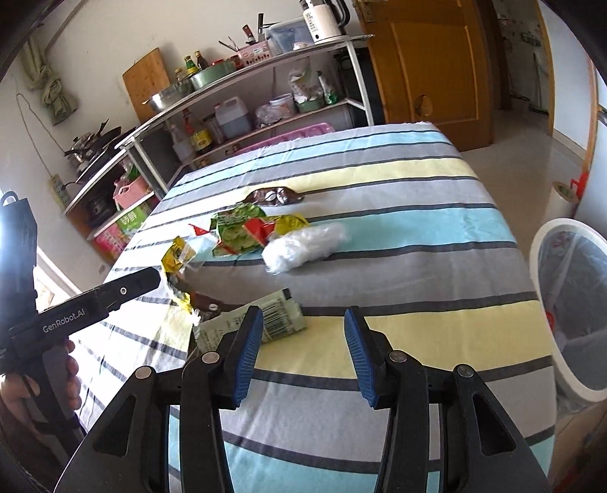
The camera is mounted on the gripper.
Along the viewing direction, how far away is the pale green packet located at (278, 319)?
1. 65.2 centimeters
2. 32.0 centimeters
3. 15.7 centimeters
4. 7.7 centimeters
3. 15.7 centimeters

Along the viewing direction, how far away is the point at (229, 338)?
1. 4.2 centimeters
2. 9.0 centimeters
2. 9.0 centimeters

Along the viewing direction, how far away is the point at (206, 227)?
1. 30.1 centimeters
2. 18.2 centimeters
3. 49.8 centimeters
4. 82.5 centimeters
1. 30.1 centimeters

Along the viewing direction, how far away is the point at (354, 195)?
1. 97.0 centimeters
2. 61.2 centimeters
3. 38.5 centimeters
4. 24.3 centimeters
4. 24.3 centimeters

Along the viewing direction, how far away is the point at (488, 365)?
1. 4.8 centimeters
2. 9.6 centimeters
2. 9.6 centimeters

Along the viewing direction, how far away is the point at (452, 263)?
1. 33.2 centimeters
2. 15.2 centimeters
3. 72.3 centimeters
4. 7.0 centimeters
2. 15.2 centimeters

